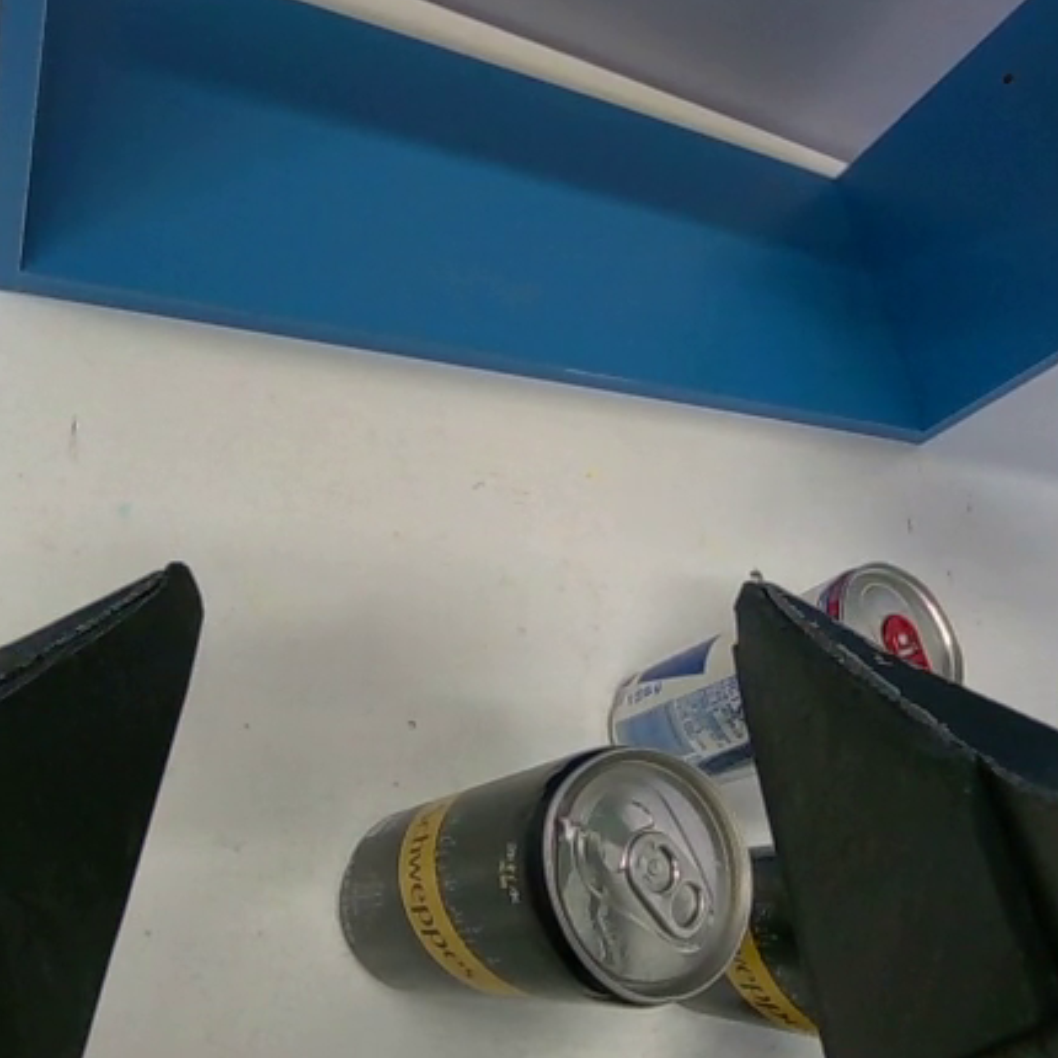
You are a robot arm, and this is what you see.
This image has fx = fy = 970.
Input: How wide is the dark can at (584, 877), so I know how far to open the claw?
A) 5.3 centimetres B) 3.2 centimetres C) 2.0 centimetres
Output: A
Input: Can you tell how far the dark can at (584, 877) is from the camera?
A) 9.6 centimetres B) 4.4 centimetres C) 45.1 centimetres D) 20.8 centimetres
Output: D
